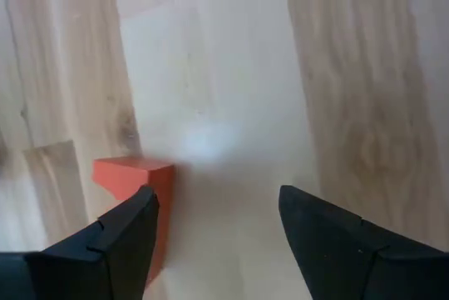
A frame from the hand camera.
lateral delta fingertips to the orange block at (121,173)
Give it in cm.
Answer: 4.3 left
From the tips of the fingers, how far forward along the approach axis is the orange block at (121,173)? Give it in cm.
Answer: 1.4
